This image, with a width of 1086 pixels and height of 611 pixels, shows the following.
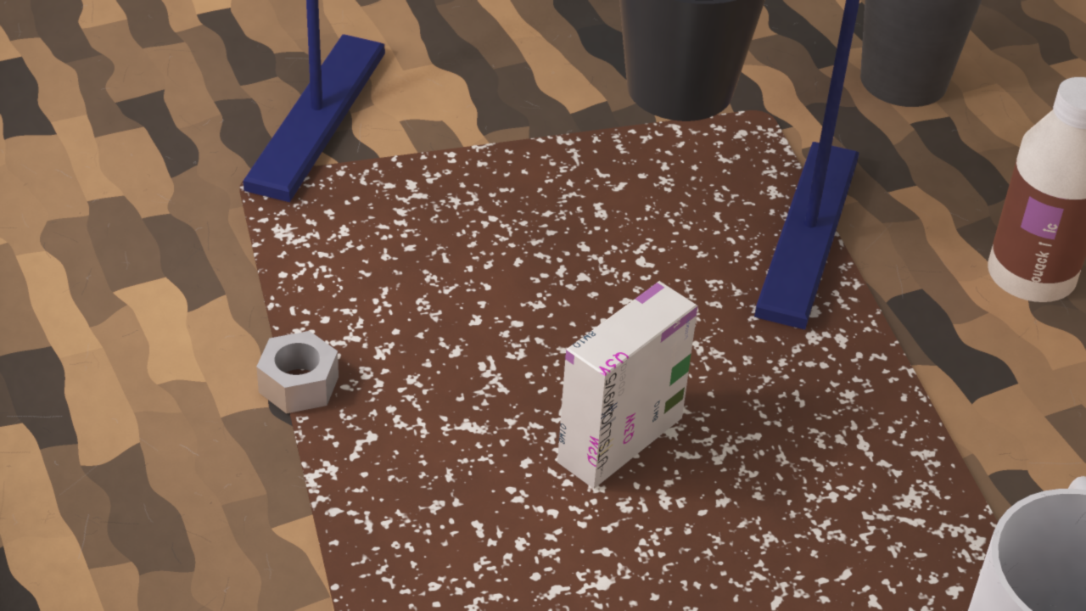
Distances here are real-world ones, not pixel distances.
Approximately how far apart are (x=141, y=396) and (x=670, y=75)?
1.092 feet

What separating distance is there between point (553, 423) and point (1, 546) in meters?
0.292

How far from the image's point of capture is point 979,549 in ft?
3.235

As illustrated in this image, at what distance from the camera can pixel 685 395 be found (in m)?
1.030

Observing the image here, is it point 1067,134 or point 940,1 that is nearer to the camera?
point 1067,134

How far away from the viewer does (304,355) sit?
3.440 ft

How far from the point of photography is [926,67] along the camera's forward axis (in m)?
1.230

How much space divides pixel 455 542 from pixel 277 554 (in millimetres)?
89

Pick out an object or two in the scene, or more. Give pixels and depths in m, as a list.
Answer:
- box (625,383): 0.967 m

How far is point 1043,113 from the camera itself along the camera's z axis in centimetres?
125.8

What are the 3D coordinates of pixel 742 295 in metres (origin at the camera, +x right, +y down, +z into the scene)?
(0.116, -0.006, 1.116)

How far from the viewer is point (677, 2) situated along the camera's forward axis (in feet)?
3.186

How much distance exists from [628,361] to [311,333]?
19.3 cm

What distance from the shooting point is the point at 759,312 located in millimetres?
1097

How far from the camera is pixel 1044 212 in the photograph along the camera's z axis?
1082mm

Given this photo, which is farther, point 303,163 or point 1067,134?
point 303,163

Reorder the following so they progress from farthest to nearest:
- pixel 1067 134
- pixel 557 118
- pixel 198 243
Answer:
pixel 557 118 → pixel 198 243 → pixel 1067 134

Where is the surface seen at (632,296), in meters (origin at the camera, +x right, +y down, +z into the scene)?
(0.052, -0.005, 1.111)
